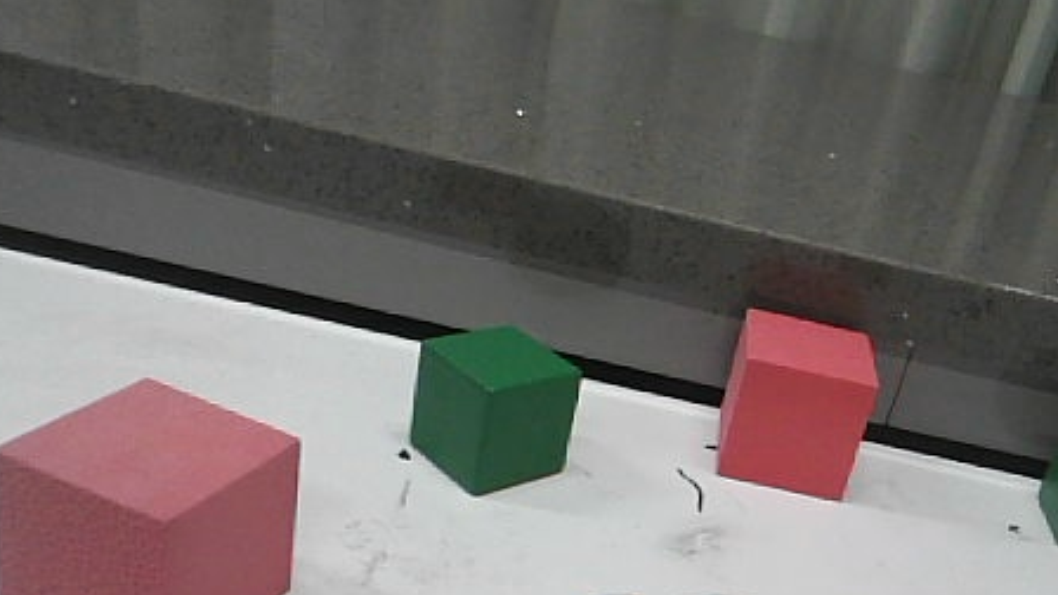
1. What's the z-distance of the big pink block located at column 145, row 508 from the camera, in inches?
12.4 inches
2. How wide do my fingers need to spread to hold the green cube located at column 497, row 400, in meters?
0.063 meters
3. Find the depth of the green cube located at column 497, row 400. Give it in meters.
0.446 meters
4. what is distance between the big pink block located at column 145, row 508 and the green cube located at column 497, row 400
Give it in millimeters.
154 millimeters
